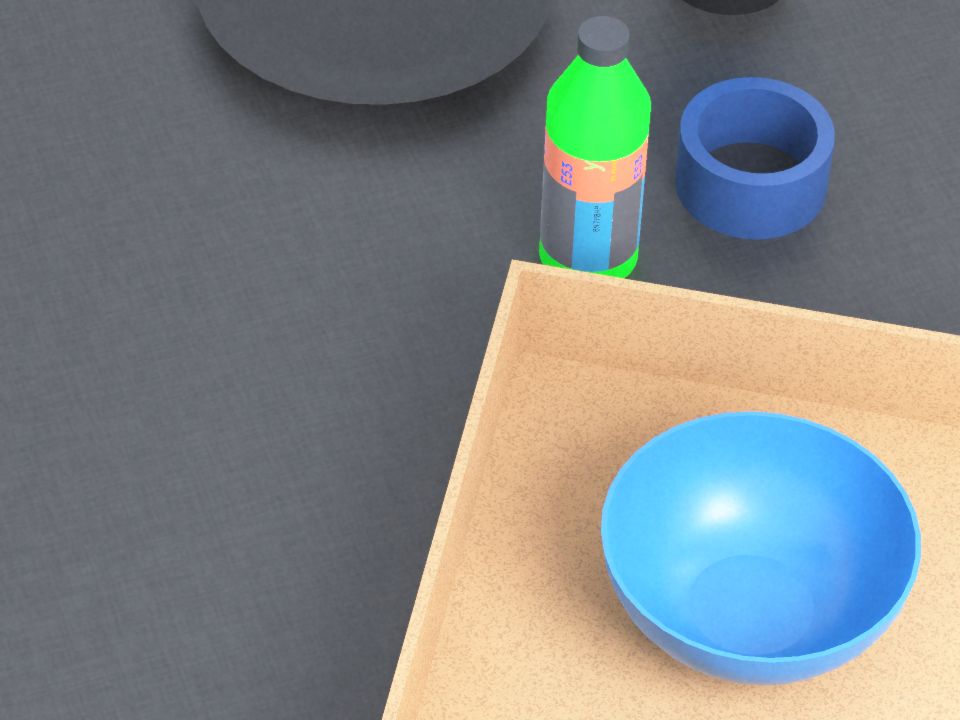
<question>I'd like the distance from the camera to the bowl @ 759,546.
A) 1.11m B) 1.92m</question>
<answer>B) 1.92m</answer>
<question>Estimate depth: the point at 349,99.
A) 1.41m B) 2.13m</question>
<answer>B) 2.13m</answer>
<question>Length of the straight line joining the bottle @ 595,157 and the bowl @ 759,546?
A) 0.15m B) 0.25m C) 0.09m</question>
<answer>B) 0.25m</answer>
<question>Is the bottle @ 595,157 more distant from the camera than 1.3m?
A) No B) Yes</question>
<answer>B) Yes</answer>
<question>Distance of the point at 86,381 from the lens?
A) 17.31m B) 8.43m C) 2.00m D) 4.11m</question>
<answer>C) 2.00m</answer>
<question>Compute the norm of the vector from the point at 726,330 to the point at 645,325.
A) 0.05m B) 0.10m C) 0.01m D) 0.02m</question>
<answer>A) 0.05m</answer>
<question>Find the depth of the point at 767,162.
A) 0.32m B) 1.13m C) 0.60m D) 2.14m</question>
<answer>D) 2.14m</answer>
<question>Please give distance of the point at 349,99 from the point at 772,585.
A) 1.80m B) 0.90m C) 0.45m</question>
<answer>C) 0.45m</answer>
